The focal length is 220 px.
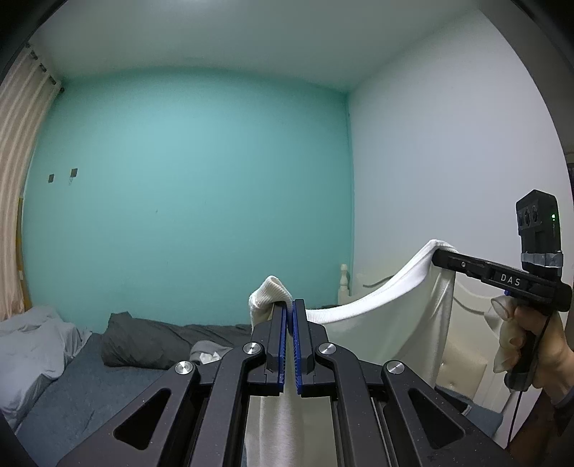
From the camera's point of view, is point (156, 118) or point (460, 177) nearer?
point (460, 177)

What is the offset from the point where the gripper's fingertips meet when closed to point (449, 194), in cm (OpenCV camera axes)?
(85.3, -29.6, 78.7)

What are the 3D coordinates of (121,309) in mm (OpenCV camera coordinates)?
(-1081, 422, 1100)

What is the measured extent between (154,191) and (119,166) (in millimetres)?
332

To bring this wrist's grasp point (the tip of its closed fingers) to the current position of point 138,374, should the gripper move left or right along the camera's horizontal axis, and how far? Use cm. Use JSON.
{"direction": "left", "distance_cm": 79.7}

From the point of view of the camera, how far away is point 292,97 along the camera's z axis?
1.515 m

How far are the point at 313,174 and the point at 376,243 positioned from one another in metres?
0.676

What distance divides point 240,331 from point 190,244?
62.4 cm

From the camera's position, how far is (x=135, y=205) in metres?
1.134

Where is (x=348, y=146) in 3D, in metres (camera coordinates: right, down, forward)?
(0.523, -0.828, 1.708)

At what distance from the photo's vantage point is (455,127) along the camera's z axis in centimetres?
82.1

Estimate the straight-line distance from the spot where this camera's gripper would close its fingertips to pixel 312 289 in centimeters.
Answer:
150.9

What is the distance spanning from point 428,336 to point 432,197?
1.171 m

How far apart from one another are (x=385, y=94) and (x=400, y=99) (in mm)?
186

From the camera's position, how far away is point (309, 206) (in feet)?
5.163

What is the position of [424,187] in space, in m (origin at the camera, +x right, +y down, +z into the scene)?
(0.791, -0.328, 1.073)

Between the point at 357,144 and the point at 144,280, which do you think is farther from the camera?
the point at 357,144

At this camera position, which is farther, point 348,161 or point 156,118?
point 348,161

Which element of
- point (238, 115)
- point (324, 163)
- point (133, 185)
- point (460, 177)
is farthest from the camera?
point (324, 163)

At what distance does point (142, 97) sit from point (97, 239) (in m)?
1.035

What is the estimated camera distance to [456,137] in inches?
32.52

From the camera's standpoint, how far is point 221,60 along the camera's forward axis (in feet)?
3.993

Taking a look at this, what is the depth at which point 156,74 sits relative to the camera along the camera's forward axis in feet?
3.559

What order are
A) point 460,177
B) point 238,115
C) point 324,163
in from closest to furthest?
1. point 460,177
2. point 238,115
3. point 324,163

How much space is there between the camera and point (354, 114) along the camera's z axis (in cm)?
166.9

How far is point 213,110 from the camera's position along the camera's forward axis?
1.289 m

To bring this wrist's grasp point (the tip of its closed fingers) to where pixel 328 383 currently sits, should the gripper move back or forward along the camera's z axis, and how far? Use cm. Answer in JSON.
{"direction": "back", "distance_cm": 7.0}
